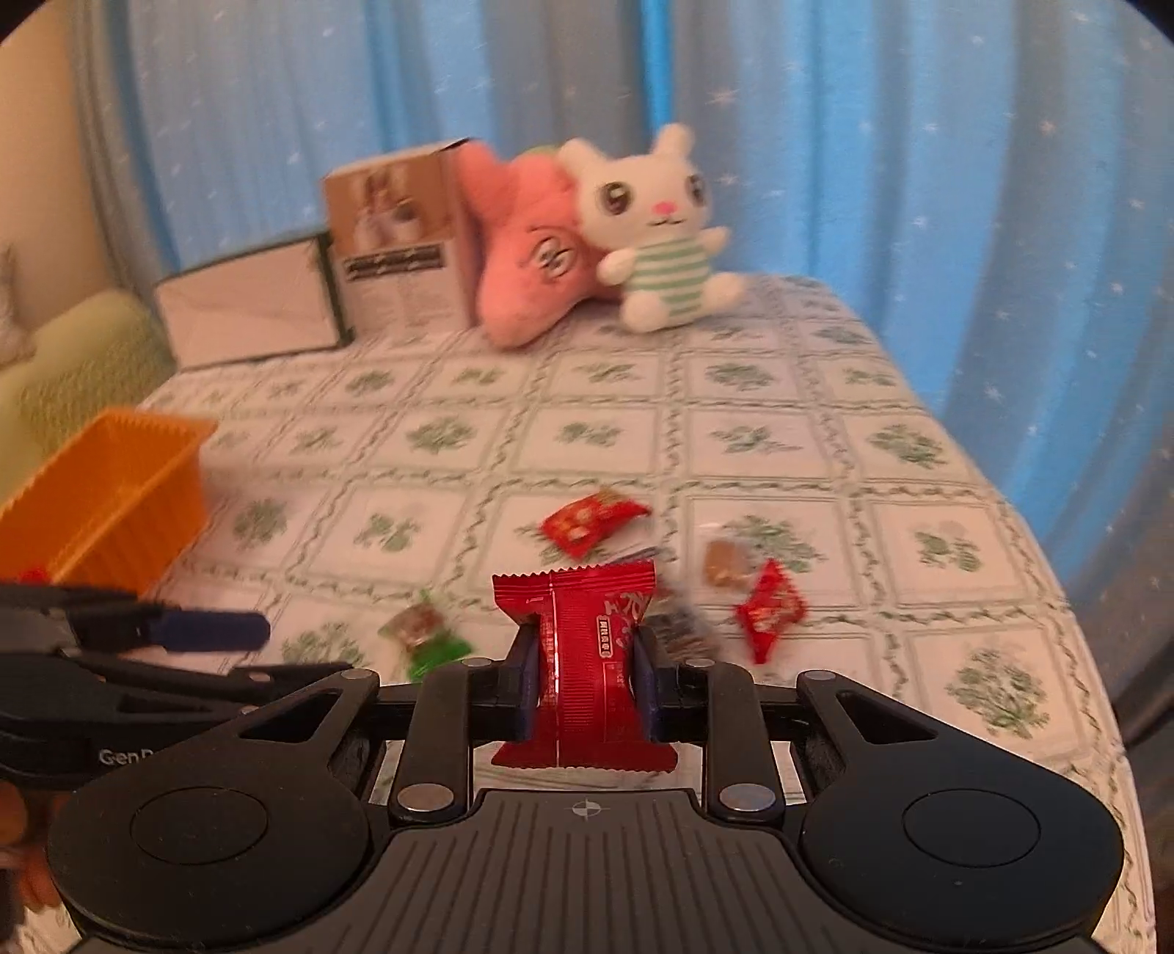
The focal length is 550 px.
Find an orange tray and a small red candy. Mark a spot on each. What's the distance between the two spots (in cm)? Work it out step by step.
Orange tray: at (119, 465), depth ≈ 34.7 cm
Small red candy: at (593, 518), depth ≈ 26.4 cm
Gap across the image ≈ 40.9 cm
Depth gap = 34.7 - 26.4 = 8.3 cm
Total distance = sqrt(gap across the image^2 + depth gap^2) = sqrt(40.9^2 + 8.3^2) = 41.7 cm
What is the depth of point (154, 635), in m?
0.157
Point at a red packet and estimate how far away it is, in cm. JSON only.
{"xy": [588, 610], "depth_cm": 13.9}
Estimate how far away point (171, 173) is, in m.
0.820
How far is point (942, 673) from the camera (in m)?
0.188
